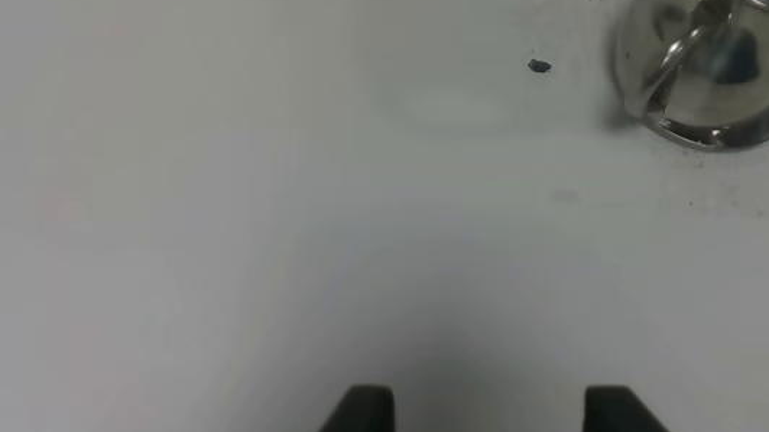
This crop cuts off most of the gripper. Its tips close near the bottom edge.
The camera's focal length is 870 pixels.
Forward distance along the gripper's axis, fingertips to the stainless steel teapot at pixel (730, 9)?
26.3 centimetres
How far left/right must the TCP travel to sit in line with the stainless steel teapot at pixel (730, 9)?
right 10.6 centimetres
